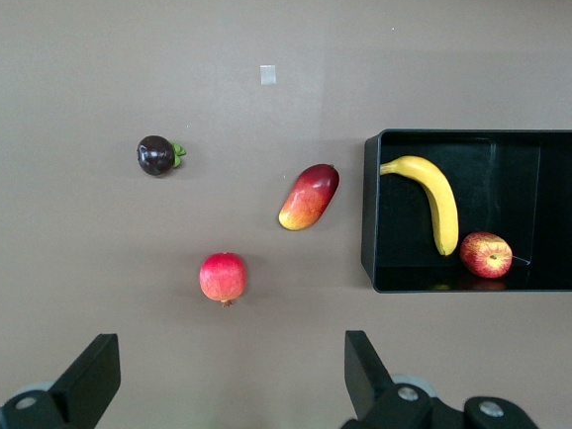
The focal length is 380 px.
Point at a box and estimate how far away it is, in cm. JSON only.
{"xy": [509, 177], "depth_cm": 65.0}
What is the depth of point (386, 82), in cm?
62.9
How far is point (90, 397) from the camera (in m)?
0.124
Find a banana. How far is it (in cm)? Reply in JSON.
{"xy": [415, 167], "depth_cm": 60.9}
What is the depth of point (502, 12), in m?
0.618
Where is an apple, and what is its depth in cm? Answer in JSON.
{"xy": [485, 253], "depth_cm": 59.9}
